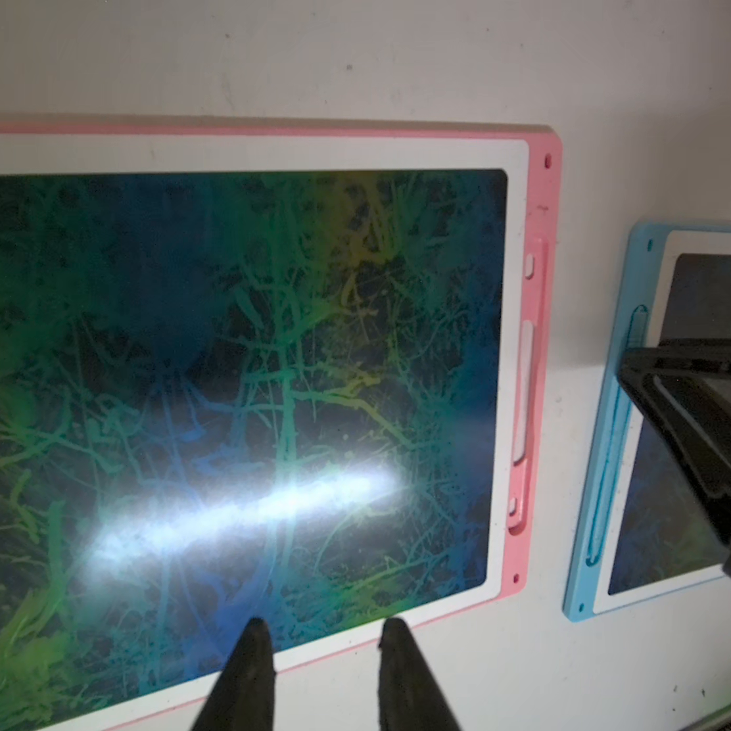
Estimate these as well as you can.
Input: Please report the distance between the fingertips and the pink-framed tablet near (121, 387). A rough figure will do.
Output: About 4 inches straight-line.
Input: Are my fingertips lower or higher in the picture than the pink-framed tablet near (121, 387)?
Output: The fingertips are lower in the picture.
